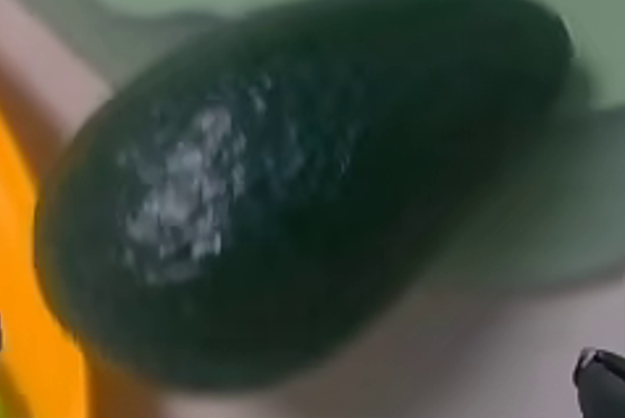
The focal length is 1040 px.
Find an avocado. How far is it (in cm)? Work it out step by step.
Location: (263, 190)
Opposite edges: (186, 45), (416, 276)
Apparent span = √((416 − 186)² + (276 − 45)²) = 326 px
Actual span ≈ 4.9 cm
Distance = focal length × actual span ÷ apparent span = 1040 × 4.9 ÷ 326 = 15.6 cm
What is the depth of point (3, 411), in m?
0.242
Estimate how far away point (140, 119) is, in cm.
15.6
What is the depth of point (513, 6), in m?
0.156
